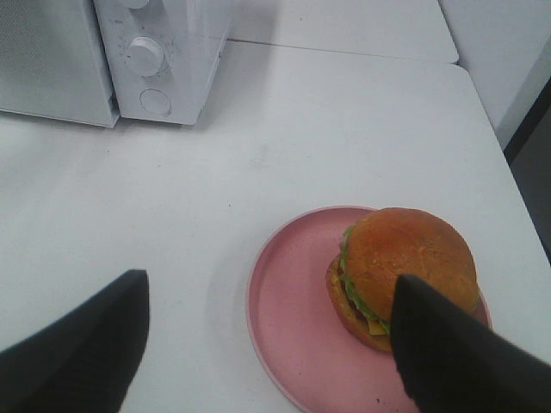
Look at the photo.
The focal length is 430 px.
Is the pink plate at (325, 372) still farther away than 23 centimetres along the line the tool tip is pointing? no
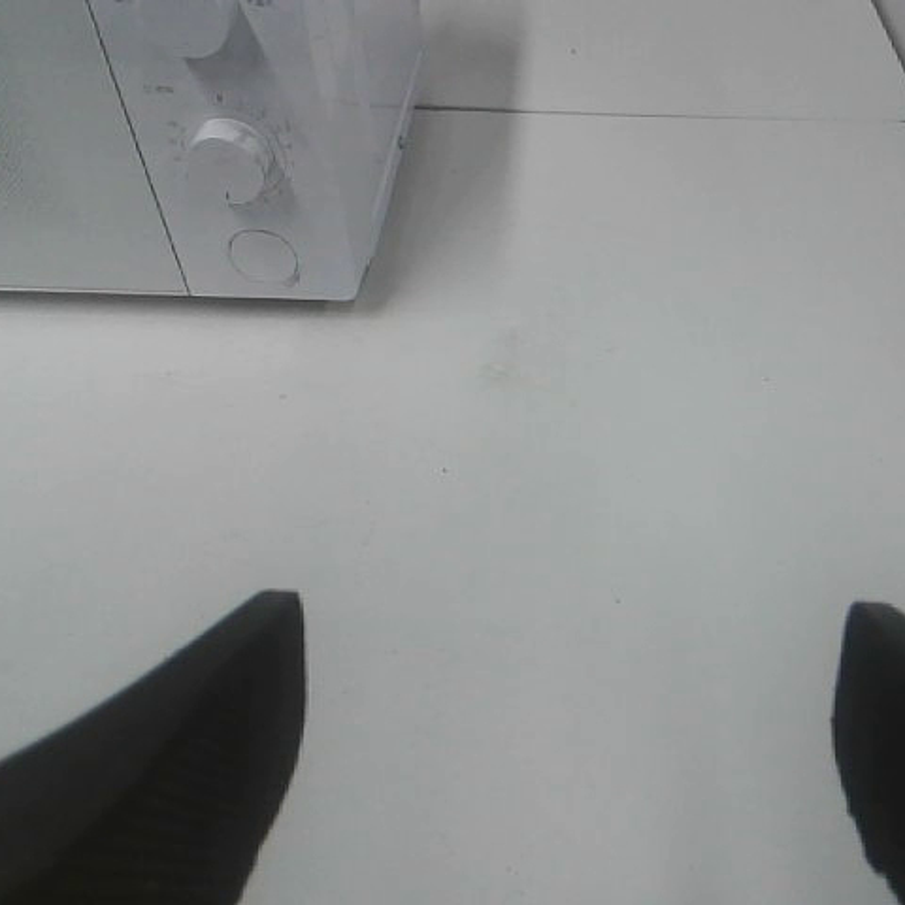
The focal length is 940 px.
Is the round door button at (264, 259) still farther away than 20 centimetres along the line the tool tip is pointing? yes
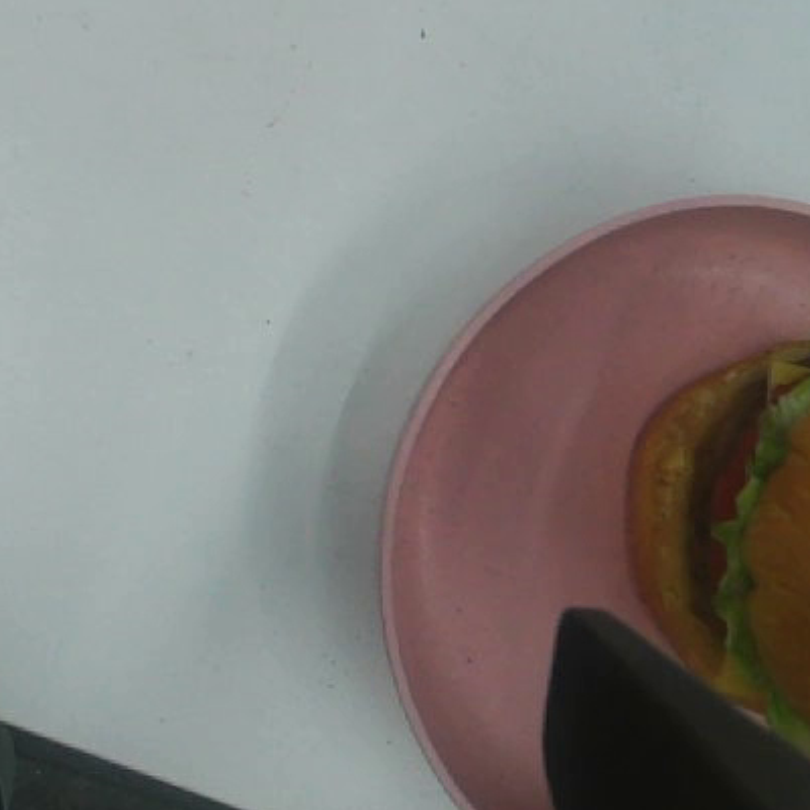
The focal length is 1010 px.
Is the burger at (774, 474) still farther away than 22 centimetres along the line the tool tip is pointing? no
